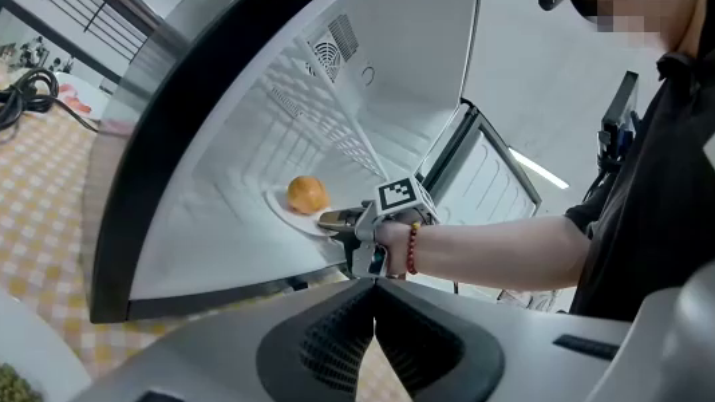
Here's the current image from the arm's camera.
open gripper how much for the orange food at (307, 193) (inches)?

2.7

Please report the distance between the lens and the white plate at (277, 197). Answer in inches.

13.5

